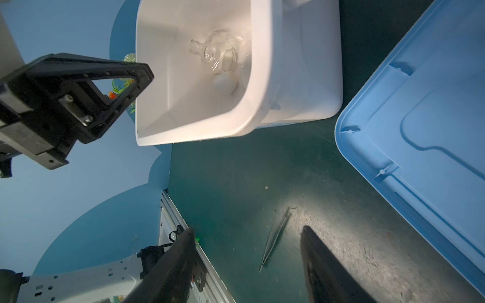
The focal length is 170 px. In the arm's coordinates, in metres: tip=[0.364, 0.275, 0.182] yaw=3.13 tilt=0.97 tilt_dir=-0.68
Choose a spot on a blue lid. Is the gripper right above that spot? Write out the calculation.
Blue lid: at (410, 127)
Where the gripper would land: (347, 190)
Gap right in the image: about 0.059 m
Gap up in the image: about 0.065 m
Image right, in the arm's axes = (cos(yaw), sin(yaw)) = (cos(3.13), sin(3.13)) = (-1.000, 0.012)
Image up, in the arm's axes = (-sin(yaw), cos(yaw)) = (-0.012, -1.000)
Move = gap right * image right + gap up * image up = 0.059 * (-1.000, 0.012) + 0.065 * (-0.012, -1.000) = (-0.060, -0.064) m
Target = tip + move = (0.364, 0.275) + (-0.060, -0.064) = (0.304, 0.211) m
Distance to move = sqrt((-0.060)^2 + (-0.064)^2) = 0.088 m
Lined up (within 0.02 m)? 0.088 >= 0.02, so no
